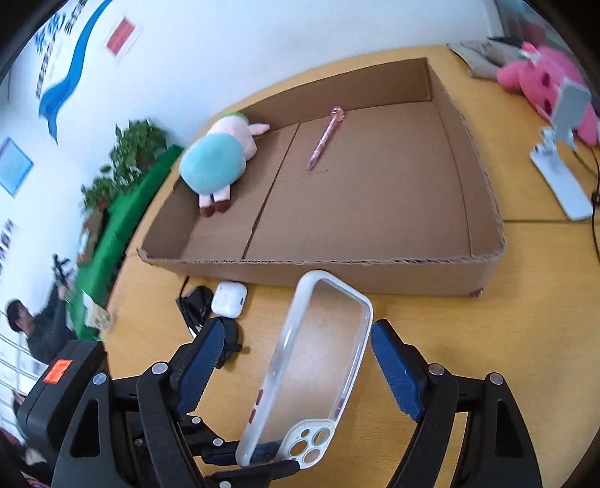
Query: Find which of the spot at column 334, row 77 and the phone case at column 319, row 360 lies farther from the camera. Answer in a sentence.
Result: Between the phone case at column 319, row 360 and the spot at column 334, row 77, the one that lies farther from the camera is the spot at column 334, row 77.
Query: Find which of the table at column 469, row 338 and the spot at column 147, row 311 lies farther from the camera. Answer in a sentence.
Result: Between the spot at column 147, row 311 and the table at column 469, row 338, the one that lies farther from the camera is the spot at column 147, row 311.
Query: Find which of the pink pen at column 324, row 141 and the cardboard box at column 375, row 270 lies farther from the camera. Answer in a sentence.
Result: Between the cardboard box at column 375, row 270 and the pink pen at column 324, row 141, the one that lies farther from the camera is the pink pen.
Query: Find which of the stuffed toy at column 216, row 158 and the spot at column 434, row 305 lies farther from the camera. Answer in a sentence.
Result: Between the spot at column 434, row 305 and the stuffed toy at column 216, row 158, the one that lies farther from the camera is the stuffed toy at column 216, row 158.
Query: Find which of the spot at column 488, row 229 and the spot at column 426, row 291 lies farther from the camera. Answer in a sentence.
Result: Between the spot at column 426, row 291 and the spot at column 488, row 229, the one that lies farther from the camera is the spot at column 426, row 291.
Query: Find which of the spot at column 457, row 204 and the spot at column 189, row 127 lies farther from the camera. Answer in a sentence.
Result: Between the spot at column 189, row 127 and the spot at column 457, row 204, the one that lies farther from the camera is the spot at column 189, row 127.
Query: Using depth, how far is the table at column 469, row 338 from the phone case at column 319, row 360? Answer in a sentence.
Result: Going straight from the table at column 469, row 338 to the phone case at column 319, row 360 covers 123 millimeters.
